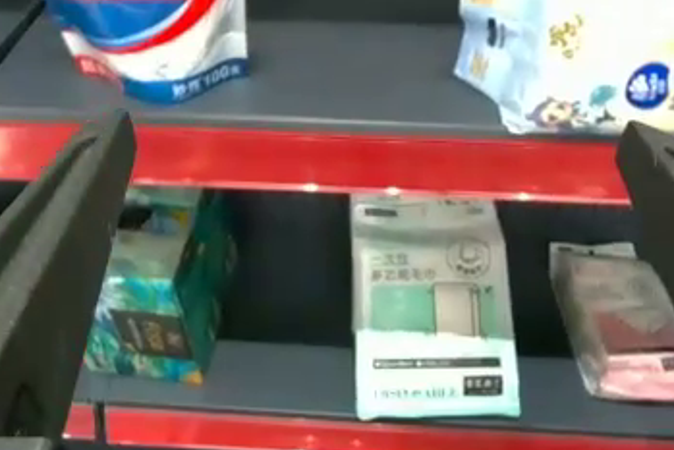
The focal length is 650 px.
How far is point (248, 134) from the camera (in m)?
0.430
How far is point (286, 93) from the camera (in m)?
0.453
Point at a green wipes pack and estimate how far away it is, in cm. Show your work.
Location: (435, 331)
Edges: (355, 307), (508, 304)
Size in pixels = sqrt((508 - 355)**2 + (307 - 304)**2) = 153 px
Physical size ~ 16.9 cm
Distance from the camera = focal length * physical size / size in pixels = 650 * 16.9 / 153 = 71.8 cm
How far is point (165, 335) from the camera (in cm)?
68.3
